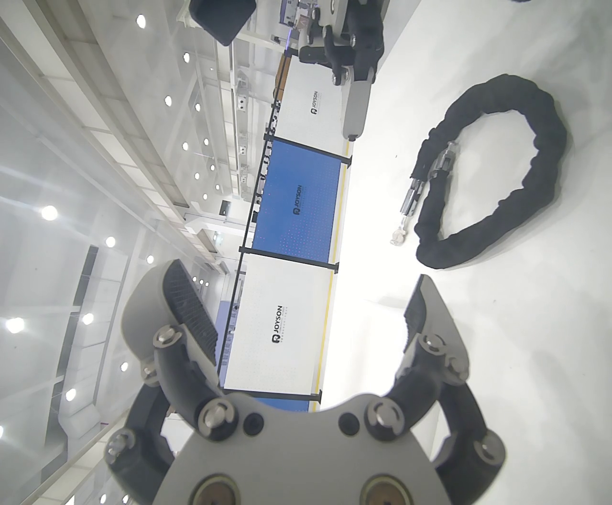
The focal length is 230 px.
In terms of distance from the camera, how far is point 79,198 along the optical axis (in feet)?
10.094

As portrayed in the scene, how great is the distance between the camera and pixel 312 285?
2742 millimetres

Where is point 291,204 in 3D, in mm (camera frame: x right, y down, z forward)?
(-113, -699, 2809)

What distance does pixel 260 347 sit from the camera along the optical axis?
2.530 metres

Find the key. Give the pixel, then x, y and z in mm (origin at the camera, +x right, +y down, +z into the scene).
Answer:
(396, 237), at (141, -35, 335)

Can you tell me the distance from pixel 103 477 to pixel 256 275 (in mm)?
4378

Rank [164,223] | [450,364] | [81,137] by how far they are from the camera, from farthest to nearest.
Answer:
[164,223], [81,137], [450,364]

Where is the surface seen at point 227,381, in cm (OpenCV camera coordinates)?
(-78.8, 128.5, 241.6)

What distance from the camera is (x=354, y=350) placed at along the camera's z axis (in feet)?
1.245

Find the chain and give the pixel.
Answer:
(531, 192)

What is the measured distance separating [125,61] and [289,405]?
16.916ft

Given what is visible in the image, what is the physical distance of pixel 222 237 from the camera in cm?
599.0

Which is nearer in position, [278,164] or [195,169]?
[278,164]

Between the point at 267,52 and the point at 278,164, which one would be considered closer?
the point at 278,164

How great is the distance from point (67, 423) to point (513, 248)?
17.094 feet

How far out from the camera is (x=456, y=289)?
0.225 m

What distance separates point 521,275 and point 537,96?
0.493 ft

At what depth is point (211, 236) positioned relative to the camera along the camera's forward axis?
597.3 cm

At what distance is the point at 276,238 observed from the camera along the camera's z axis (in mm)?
2731
